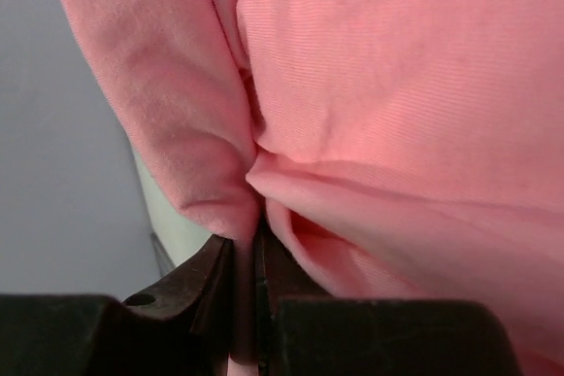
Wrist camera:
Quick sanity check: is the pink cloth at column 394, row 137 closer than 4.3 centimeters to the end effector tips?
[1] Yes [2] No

[2]

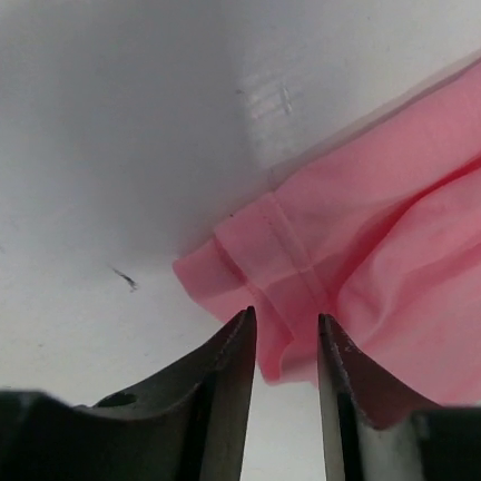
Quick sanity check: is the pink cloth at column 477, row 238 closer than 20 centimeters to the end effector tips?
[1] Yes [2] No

[1]

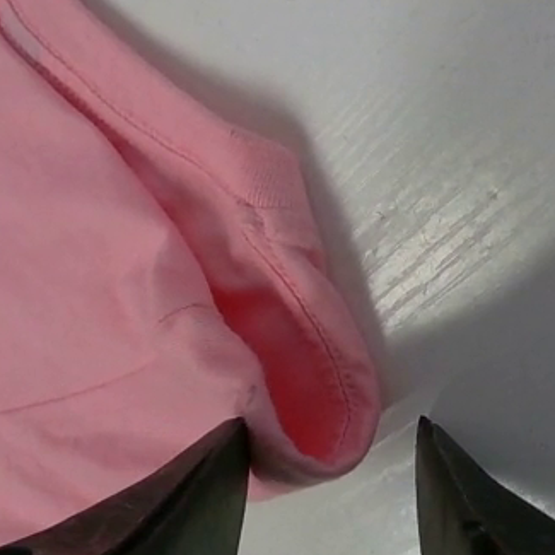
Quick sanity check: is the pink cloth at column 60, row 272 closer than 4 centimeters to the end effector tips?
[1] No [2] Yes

[1]

